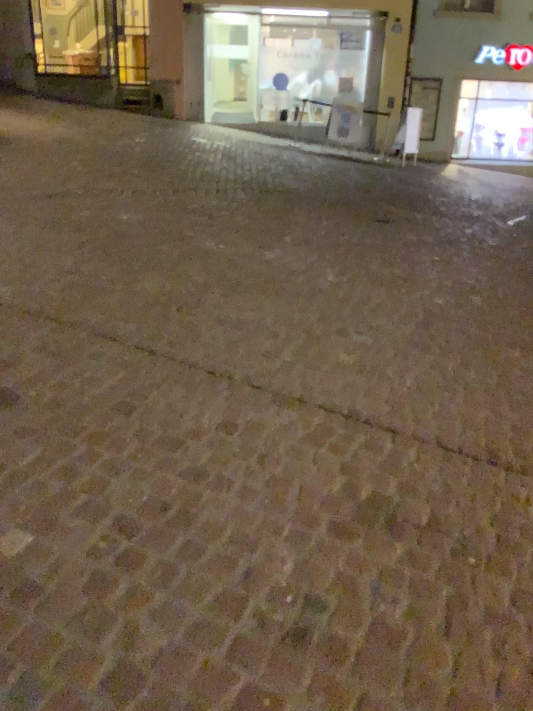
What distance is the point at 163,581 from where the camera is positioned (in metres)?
1.71

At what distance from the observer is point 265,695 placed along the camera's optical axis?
144cm

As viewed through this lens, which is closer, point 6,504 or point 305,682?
point 305,682

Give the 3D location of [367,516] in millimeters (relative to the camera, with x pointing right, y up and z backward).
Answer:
(316, -505, -2043)

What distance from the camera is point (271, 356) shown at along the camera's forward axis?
3.10 metres

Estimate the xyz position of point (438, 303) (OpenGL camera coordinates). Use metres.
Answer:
(1.12, 0.34, -4.19)

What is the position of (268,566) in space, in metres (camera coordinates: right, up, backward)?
(0.01, -0.58, -1.80)

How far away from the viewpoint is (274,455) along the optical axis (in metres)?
2.32

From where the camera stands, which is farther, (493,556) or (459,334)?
(459,334)

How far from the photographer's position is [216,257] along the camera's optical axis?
452 centimetres

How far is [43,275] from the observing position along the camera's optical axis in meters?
3.74

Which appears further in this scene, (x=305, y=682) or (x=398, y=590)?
(x=398, y=590)

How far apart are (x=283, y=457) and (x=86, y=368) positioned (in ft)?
3.24

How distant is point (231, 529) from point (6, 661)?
687mm

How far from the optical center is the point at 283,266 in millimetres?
4526

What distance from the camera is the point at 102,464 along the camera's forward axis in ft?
7.07

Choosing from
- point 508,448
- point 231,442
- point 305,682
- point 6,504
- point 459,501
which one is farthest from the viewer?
point 508,448

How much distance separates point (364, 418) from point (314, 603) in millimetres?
1056

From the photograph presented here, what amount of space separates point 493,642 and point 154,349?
1.89m

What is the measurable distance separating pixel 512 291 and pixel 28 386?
11.4 ft

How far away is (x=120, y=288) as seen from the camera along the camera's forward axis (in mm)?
3711

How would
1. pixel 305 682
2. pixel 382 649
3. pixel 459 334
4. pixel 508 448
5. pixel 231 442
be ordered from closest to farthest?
pixel 305 682
pixel 382 649
pixel 231 442
pixel 508 448
pixel 459 334

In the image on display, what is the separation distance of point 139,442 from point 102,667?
91 cm
